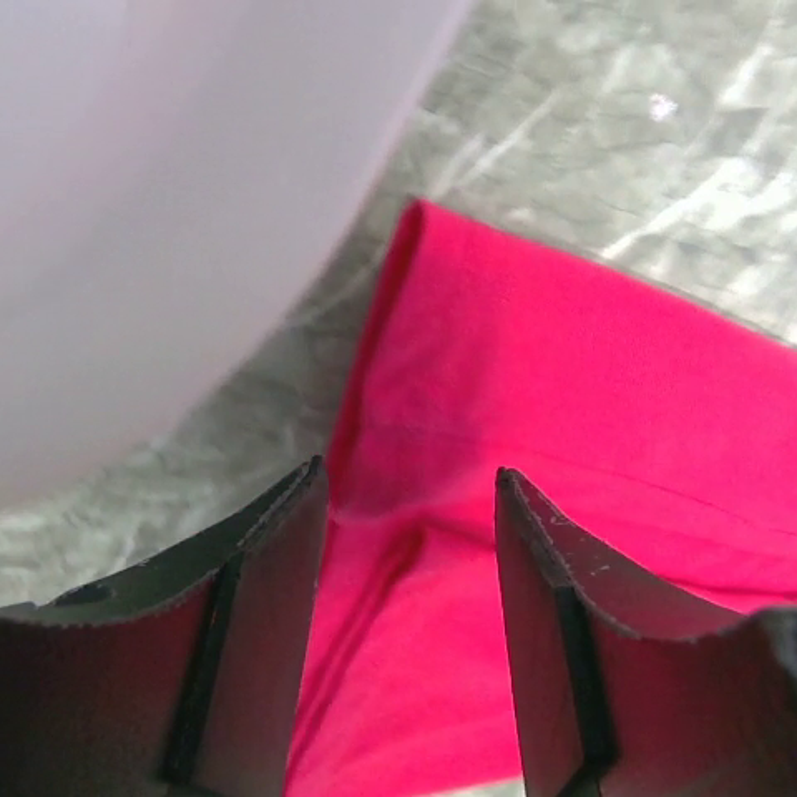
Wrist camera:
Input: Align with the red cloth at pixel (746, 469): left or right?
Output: Right
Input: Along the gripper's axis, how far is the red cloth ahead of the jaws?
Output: 64mm
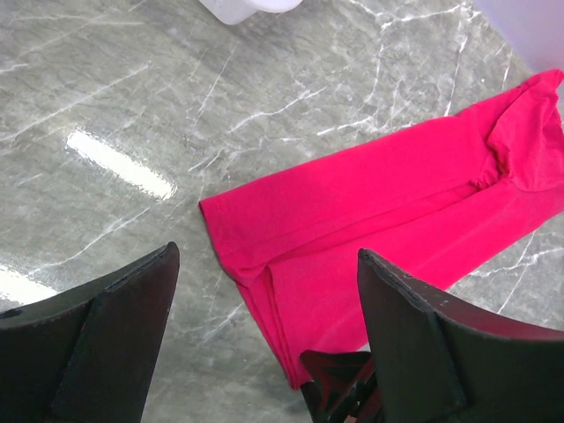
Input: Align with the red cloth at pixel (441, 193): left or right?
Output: Right
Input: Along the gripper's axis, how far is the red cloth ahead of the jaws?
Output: 234mm
